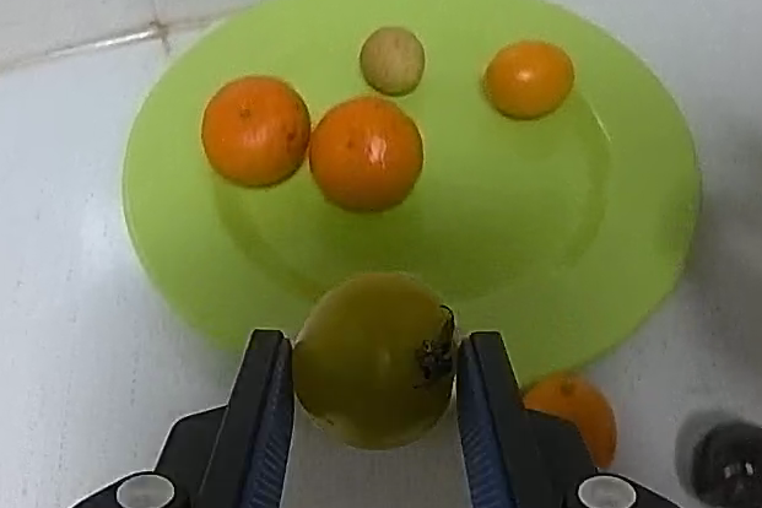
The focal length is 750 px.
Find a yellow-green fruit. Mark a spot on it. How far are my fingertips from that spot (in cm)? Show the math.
Where the fingertips would meet: pixel (372, 358), depth ~ 13.1 cm
Yellow-green fruit: pixel (371, 374), depth ~ 10.8 cm
Forward = object depth - fingertip depth = 10.8 - 13.1 = -2.3 cm
Right of the fingertips ~ 0.0 cm
Down from the fingertips ~ -0.3 cm
Total distance = sqrt(forward**2 + right**2 + down**2) = sqrt((-2.3)**2 + 0.0**2 + (-0.3)**2) = 2.3 cm
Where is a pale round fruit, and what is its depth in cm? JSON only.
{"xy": [389, 57], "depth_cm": 30.4}
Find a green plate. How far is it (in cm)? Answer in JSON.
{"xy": [617, 260], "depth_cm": 24.3}
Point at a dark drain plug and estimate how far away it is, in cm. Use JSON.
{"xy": [731, 463], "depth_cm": 18.2}
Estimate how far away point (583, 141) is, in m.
0.292
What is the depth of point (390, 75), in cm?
30.5
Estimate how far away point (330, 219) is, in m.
0.270
